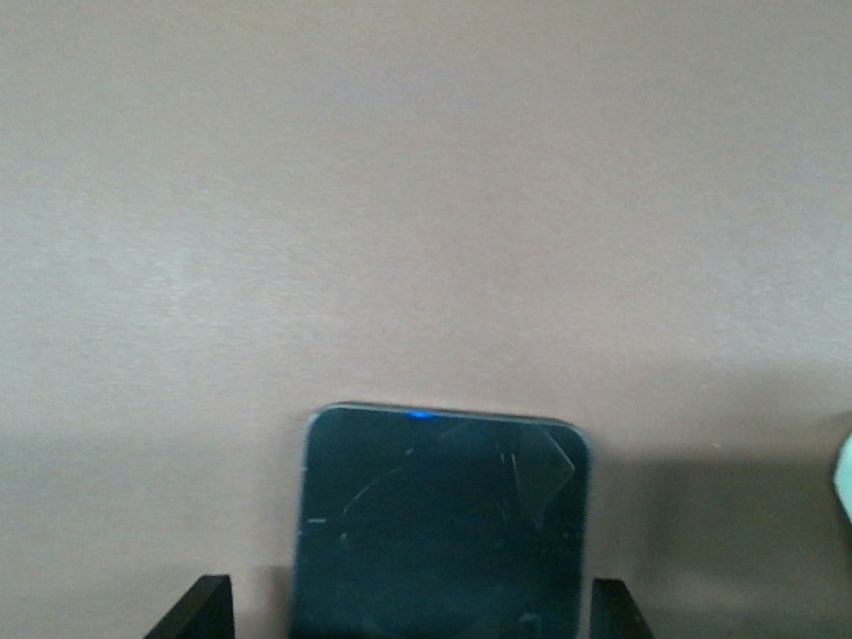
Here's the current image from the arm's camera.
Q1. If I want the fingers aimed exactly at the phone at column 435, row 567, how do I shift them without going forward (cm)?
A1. right by 0.5 / up by 0.9

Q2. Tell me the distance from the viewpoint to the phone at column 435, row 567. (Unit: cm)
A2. 15.9

